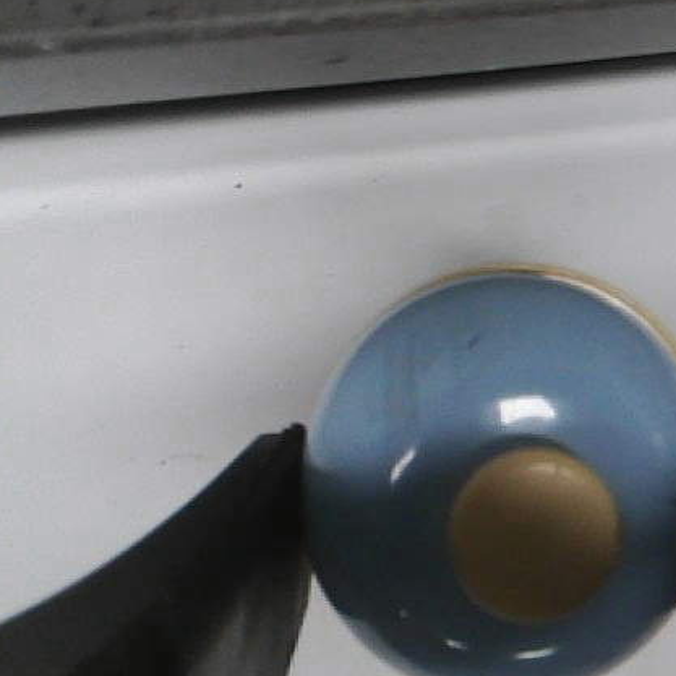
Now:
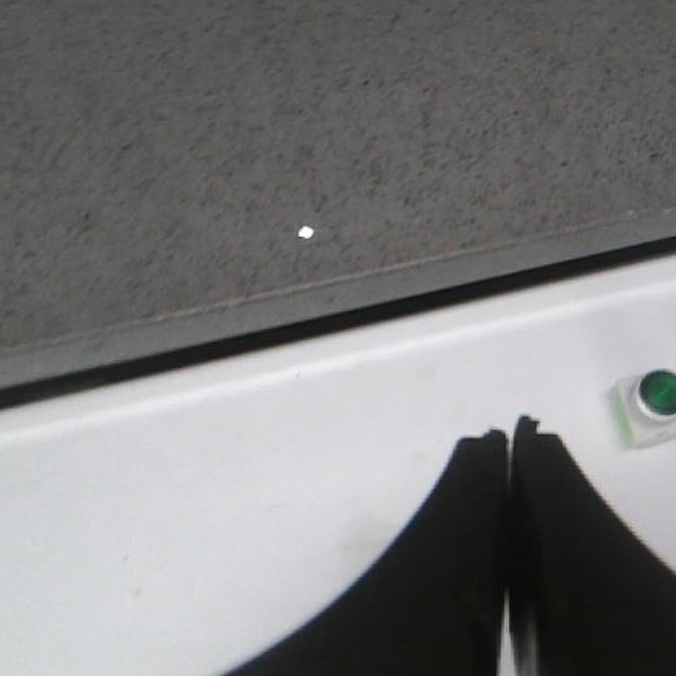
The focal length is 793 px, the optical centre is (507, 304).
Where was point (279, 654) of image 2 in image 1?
on the gripper
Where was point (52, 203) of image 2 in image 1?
out of view
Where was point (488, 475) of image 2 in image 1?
on the gripper
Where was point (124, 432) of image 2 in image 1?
out of view
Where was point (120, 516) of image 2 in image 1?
out of view
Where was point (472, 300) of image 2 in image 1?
[616, 71]
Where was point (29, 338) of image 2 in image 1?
out of view
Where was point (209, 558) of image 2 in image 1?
[58, 537]
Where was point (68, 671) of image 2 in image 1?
out of view
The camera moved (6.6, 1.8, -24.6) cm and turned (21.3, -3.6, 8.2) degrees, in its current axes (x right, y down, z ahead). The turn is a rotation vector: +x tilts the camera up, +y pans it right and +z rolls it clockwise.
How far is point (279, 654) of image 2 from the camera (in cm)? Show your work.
In image 1: it moves with the camera, so can't triangulate
Depth by eye ~ 6.3 cm
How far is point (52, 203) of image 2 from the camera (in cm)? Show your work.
In image 1: out of view, so can't triangulate
Depth by eye ~ 39.5 cm
